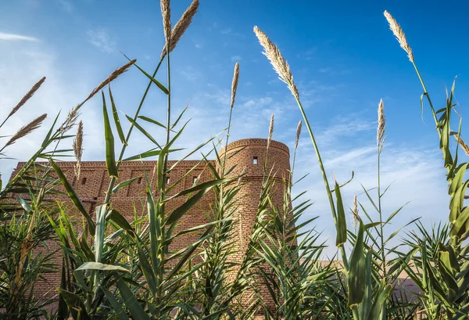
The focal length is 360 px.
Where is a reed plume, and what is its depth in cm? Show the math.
Position in the image: (277, 61)
Edge pixels: (255, 26), (298, 98)
Apparent span = sqrt((298 - 255)**2 + (98 - 26)**2) = 84 px
Actual span ~ 52.5 cm
Depth = focal length * actual span / apparent span = 360 * 52.5 / 84 = 225.0 cm
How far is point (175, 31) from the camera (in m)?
2.761
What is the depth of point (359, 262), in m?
1.807
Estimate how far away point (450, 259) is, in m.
2.785
